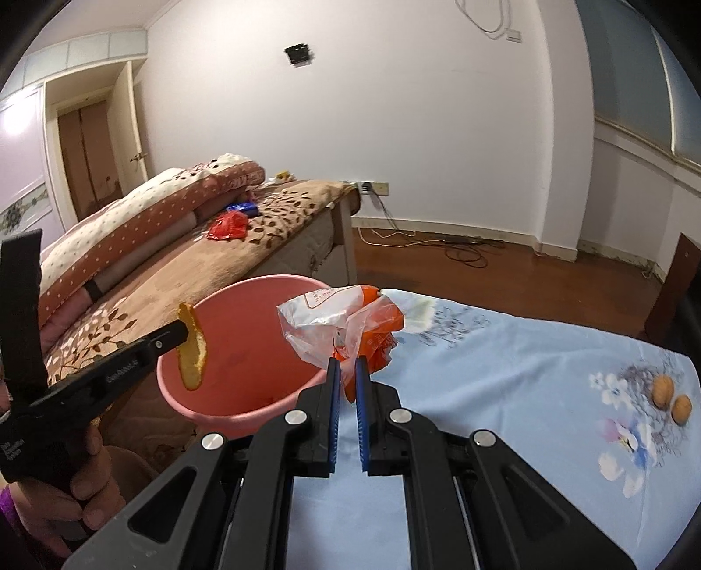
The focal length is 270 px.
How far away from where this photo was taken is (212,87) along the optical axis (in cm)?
141.3

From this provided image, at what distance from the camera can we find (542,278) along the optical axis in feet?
3.81

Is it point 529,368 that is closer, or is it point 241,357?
point 529,368

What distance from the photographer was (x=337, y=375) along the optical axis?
105 millimetres

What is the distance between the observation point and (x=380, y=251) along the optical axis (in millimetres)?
1508

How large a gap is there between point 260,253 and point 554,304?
1.26 m

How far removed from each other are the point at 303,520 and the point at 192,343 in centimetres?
15.9

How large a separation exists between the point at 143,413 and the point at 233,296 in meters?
0.23

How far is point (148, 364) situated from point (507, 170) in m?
1.70

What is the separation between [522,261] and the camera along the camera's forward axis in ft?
4.26

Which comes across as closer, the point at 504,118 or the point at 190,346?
the point at 190,346

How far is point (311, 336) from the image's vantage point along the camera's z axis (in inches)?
5.33

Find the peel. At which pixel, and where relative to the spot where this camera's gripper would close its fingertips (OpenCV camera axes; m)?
(192, 353), offset (-0.122, 0.007, 0.052)

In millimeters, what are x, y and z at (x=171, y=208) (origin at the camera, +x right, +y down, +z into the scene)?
(-416, -211, 510)

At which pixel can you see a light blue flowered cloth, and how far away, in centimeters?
[526,386], 21.0 centimeters

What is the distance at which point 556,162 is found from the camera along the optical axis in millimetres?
983

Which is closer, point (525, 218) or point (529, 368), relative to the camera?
point (529, 368)

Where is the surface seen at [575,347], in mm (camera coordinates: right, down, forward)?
(259, 57, 222)

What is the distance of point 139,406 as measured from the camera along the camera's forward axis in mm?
279
